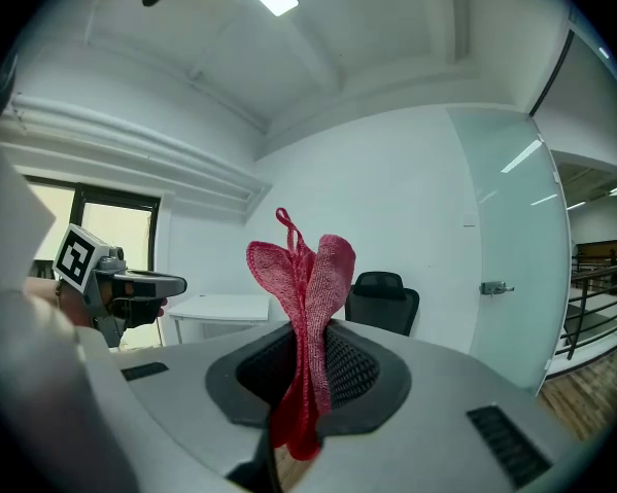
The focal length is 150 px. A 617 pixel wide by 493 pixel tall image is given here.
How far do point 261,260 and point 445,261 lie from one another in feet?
4.031

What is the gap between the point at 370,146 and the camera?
3.823 ft

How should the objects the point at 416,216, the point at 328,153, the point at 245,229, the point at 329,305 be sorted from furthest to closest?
1. the point at 245,229
2. the point at 328,153
3. the point at 416,216
4. the point at 329,305

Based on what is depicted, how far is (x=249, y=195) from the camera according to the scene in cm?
198.2

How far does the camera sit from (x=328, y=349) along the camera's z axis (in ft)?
0.290

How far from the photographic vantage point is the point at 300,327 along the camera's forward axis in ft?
0.302

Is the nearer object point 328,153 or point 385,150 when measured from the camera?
point 385,150

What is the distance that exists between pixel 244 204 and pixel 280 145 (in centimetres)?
95.6

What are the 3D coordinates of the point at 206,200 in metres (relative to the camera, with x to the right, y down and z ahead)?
(-1.217, -0.543, 1.632)

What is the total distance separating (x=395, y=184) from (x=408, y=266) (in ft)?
2.070

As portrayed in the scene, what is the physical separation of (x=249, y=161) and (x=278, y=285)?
7.767 ft

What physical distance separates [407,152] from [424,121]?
0.373 m

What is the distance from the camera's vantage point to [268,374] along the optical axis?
7.2 cm

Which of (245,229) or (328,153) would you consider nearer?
(328,153)

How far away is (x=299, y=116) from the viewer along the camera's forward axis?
5.792ft

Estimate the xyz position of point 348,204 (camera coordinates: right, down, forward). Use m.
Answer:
(0.340, -0.359, 1.263)

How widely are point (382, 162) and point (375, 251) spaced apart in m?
0.749

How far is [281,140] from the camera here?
6.244ft

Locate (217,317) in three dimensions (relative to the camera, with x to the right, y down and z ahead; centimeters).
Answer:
(-65.3, 51.2, 98.5)

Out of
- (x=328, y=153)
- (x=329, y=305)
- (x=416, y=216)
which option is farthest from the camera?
(x=328, y=153)

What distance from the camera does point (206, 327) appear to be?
1468mm

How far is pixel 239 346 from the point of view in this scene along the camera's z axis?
0.065 metres

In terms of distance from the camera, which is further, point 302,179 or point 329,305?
point 302,179
